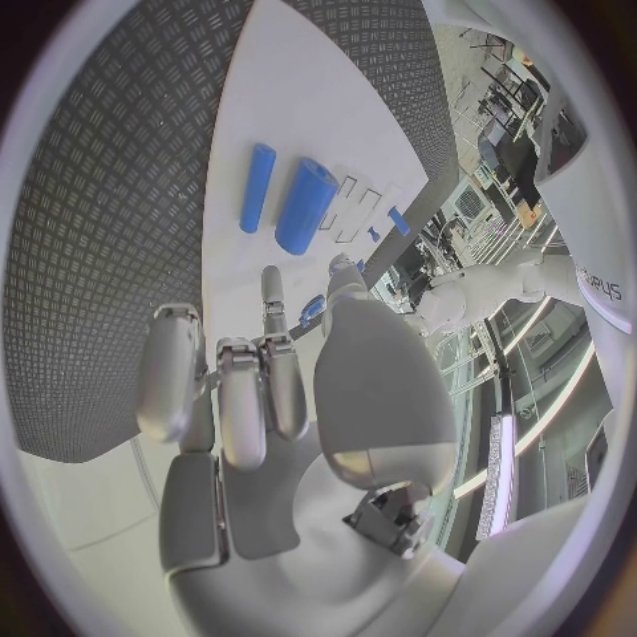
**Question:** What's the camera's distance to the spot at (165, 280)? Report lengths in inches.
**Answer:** 4.7 inches

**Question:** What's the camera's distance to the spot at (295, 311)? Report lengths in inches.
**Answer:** 14.2 inches

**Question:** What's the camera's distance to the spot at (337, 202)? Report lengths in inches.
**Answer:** 6.6 inches

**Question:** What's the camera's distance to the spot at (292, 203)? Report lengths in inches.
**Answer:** 5.2 inches

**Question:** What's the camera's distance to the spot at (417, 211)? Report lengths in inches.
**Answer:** 15.6 inches

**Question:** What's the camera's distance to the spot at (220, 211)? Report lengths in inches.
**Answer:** 4.4 inches

